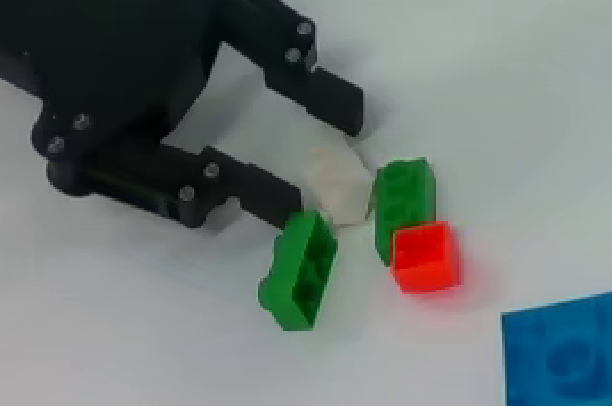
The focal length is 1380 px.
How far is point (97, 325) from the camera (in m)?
0.42
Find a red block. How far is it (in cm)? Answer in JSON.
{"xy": [425, 258], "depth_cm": 37.8}
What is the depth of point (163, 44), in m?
0.40
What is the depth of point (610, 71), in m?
0.42
